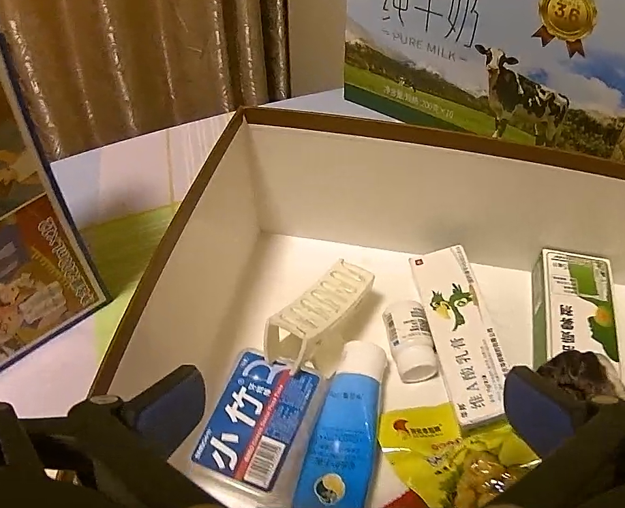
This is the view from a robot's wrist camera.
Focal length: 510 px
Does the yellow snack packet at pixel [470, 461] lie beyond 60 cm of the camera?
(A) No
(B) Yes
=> A
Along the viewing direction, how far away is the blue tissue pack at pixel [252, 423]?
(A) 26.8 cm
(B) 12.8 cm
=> A
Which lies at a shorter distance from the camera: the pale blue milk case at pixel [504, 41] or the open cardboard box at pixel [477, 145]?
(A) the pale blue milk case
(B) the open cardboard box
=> B
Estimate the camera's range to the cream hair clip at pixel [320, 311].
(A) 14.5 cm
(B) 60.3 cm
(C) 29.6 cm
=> C
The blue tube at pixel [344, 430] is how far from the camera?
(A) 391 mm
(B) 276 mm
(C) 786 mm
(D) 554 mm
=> B
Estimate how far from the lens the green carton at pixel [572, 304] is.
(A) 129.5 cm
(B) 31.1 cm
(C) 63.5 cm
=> B
